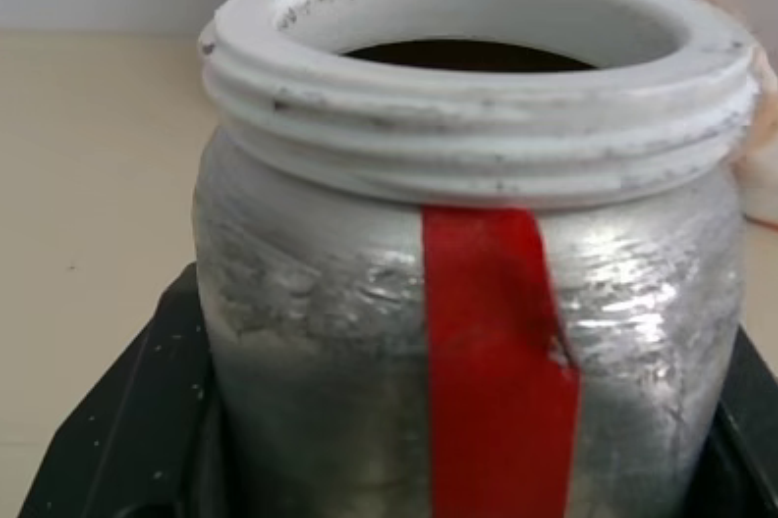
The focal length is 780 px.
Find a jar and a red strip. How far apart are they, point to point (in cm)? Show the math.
Jar: at (336, 146), depth ≈ 5.4 cm
Red strip: at (501, 377), depth ≈ 5.5 cm
Offset in the image plane ≈ 2.0 cm
Depth offset = 5.5 − 5.4 = 0.1 cm
Straight-line distance = √(offset in the image plane² + depth offset²) = √(2.0² + 0.1²) = 2.0 cm
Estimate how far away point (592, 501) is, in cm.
5.8
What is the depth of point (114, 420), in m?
0.06
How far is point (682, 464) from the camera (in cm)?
6.1
